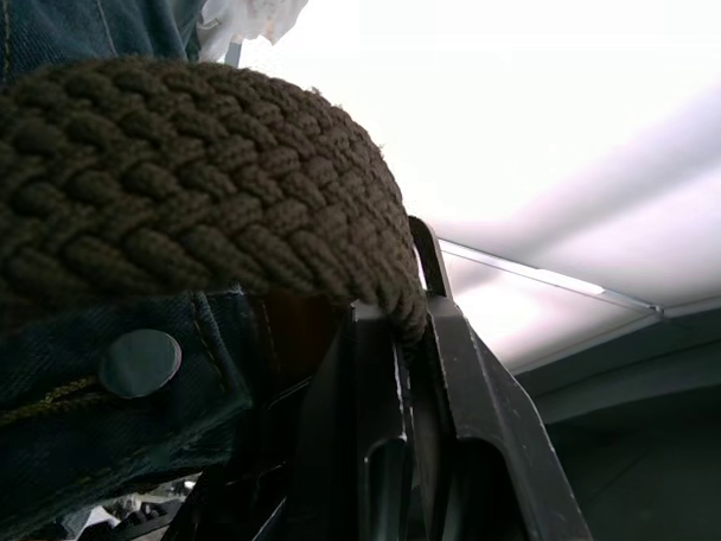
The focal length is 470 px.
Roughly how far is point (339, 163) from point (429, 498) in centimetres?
5.1

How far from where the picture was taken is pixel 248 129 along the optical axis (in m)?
0.062

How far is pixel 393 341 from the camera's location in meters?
0.075

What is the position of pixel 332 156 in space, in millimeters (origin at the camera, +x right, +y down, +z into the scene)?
(-4, -17, 68)

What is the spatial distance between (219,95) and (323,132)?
15 millimetres

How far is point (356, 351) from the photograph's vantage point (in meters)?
0.073

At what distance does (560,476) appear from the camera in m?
0.061

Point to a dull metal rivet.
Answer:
[140, 361]

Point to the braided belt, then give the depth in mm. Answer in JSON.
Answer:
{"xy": [182, 193], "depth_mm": 57}

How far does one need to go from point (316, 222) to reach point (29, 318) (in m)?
0.037

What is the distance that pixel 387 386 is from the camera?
0.067 meters

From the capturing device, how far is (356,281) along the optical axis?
63 mm

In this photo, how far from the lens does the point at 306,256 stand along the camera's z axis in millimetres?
60

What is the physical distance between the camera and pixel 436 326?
0.250 feet

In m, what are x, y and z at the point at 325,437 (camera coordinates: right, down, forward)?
(-0.005, 0.023, 0.064)

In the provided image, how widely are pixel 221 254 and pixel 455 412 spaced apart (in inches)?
1.47
